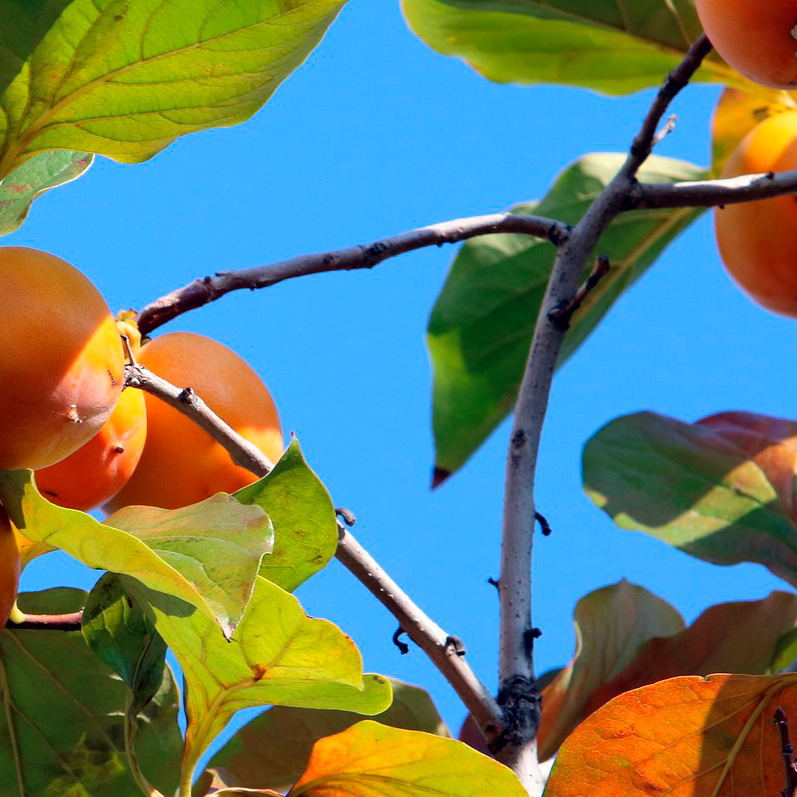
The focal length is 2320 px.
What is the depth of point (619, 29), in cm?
101.7
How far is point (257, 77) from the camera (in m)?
0.668
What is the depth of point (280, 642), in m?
0.651
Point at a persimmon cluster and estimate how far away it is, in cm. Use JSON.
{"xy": [5, 414], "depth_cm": 63.0}
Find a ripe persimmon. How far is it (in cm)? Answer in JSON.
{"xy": [7, 358], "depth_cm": 62.3}
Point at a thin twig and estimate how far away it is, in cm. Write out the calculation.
Location: (341, 261)
Endpoints: (140, 312), (562, 223)
Apparent size = sqrt((562 - 140)**2 + (312 - 223)**2) = 431 px
Real size ~ 14.1 cm
Distance = focal length * real size / apparent size = 2320 * 14.1 / 431 = 75.9 cm
